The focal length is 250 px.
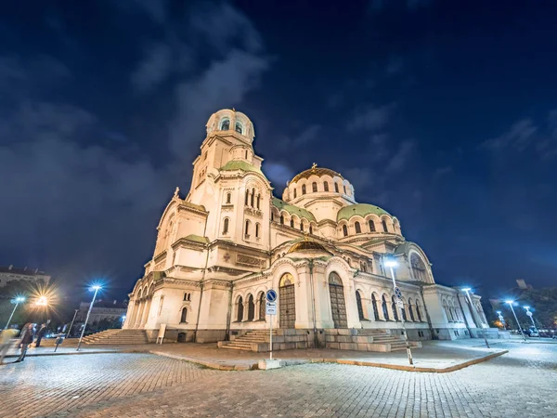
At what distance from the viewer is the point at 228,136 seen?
39500 millimetres

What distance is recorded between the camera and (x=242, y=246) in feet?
86.5

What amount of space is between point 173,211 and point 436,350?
2856 cm

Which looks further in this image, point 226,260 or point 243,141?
point 243,141

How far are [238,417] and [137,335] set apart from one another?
68.8ft

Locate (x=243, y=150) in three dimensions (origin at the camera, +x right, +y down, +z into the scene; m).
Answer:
(-5.42, -9.18, 38.19)

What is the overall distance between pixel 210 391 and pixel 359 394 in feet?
11.1

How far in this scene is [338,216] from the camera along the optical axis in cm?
4091

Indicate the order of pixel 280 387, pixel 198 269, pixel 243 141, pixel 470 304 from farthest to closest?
1. pixel 243 141
2. pixel 470 304
3. pixel 198 269
4. pixel 280 387

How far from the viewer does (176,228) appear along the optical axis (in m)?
27.3

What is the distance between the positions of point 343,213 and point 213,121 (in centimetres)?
2743

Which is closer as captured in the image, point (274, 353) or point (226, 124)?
point (274, 353)

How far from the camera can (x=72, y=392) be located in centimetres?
577

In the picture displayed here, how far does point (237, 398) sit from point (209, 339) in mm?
19389

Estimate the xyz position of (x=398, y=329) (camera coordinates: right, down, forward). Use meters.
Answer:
(10.63, 10.63, 21.69)

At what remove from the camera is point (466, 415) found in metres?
4.18

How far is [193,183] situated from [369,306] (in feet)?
96.4

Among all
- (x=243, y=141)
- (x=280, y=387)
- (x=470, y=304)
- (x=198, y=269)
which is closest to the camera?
(x=280, y=387)

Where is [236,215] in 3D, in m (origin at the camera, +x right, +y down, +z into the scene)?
(-4.74, 0.78, 27.50)

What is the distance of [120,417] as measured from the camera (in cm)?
413

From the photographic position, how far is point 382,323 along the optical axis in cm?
2080

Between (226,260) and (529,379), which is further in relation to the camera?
(226,260)

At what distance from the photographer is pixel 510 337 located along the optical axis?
98.1 feet
